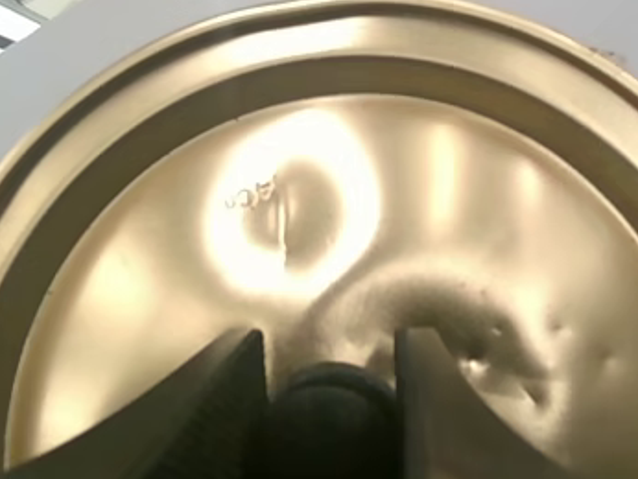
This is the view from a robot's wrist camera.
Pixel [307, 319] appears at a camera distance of 136 mm.
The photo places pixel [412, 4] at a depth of 134 mm.
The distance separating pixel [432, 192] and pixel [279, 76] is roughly 38 mm.
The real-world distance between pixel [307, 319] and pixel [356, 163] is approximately 31 mm.
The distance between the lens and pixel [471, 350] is 132 mm.
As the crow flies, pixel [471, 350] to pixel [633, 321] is 31 mm.
